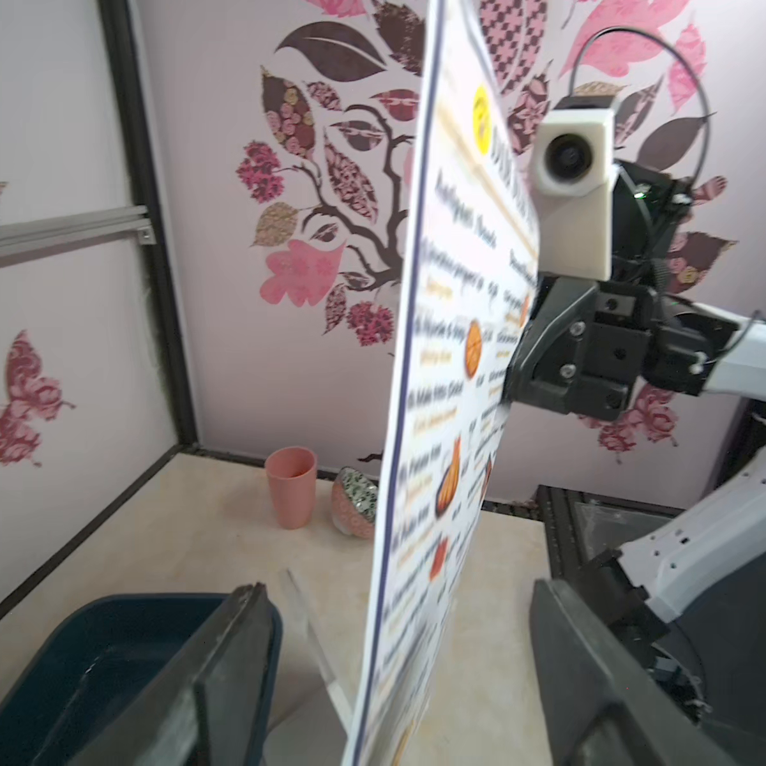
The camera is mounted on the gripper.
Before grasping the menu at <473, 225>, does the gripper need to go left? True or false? false
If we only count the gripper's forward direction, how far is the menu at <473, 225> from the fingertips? Roughly 0.037 meters.
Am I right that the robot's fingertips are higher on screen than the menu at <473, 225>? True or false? False.
